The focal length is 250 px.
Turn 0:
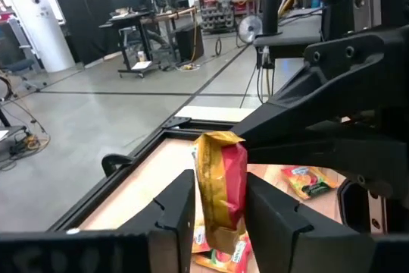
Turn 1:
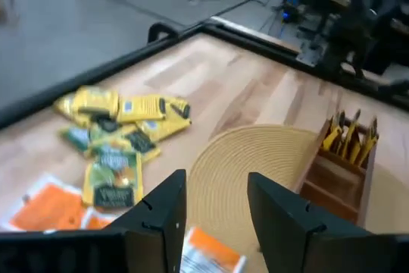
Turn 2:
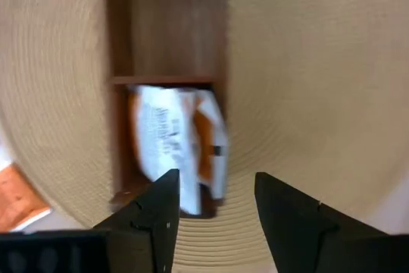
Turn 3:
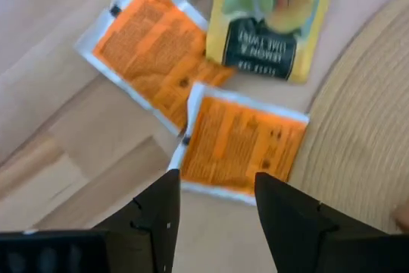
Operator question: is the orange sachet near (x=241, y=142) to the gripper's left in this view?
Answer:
Nope.
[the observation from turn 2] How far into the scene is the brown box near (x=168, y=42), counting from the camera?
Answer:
Its depth is about 18.8 cm.
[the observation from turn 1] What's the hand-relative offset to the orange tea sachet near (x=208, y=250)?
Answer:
0.1 cm left, 13.3 cm down and 9.6 cm forward, gripper frame.
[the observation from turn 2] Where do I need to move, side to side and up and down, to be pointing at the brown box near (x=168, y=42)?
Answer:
3.3 cm left and 6.1 cm up to line up with the brown box near (x=168, y=42).
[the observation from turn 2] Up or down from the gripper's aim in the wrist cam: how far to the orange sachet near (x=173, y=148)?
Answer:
Shift 0.6 cm up to line up.
